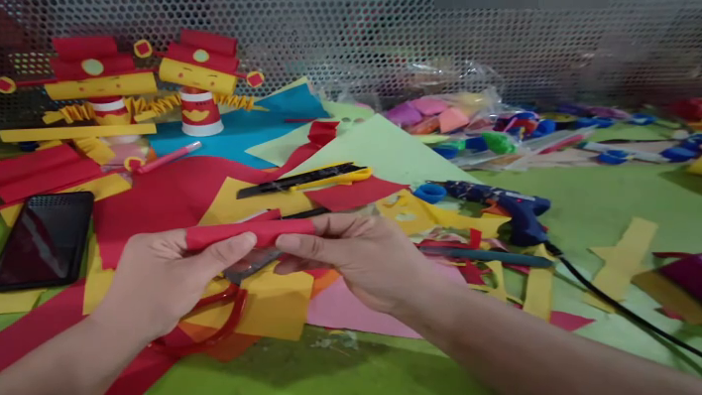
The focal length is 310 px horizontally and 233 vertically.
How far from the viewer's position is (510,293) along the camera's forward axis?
33.3 centimetres

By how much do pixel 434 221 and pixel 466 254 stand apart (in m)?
0.051

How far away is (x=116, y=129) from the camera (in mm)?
415

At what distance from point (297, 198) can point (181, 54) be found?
1.019 feet

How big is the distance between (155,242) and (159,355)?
0.125 m

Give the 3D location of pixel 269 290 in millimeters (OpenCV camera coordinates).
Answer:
(-67, 106, 256)

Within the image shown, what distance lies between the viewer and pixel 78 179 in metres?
0.317

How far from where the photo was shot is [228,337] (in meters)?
0.205

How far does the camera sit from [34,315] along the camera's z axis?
171mm

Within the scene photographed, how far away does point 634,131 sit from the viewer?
0.766 metres

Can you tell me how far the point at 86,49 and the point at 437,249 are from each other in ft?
1.750

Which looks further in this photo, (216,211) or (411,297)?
(216,211)

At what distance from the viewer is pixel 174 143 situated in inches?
17.54

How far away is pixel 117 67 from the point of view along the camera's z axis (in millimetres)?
394

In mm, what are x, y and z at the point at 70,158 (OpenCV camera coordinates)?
(-348, -77, 326)

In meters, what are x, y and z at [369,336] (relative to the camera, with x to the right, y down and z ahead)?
(0.018, 0.146, 0.250)

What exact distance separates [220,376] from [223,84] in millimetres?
471

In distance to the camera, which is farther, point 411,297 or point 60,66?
point 60,66

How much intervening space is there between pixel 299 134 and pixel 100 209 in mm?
330

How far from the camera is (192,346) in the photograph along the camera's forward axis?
0.191 metres
